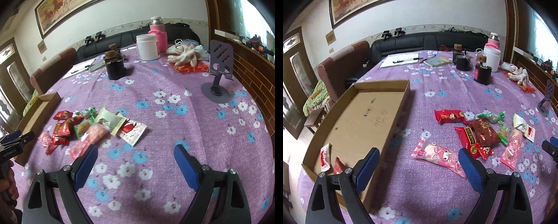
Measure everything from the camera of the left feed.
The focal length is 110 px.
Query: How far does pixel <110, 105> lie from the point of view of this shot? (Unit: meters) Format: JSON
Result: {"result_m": 0.245}
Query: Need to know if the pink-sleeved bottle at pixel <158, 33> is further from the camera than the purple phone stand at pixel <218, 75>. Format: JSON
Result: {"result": true}
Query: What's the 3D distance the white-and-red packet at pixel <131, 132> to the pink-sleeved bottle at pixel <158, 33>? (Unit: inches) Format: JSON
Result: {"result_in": 17.2}
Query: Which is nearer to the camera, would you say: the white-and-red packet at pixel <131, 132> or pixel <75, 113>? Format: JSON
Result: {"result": "white-and-red packet at pixel <131, 132>"}
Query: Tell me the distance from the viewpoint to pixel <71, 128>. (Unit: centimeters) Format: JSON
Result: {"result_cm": 19.5}
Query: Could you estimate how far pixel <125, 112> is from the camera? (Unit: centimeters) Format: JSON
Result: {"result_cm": 21.9}
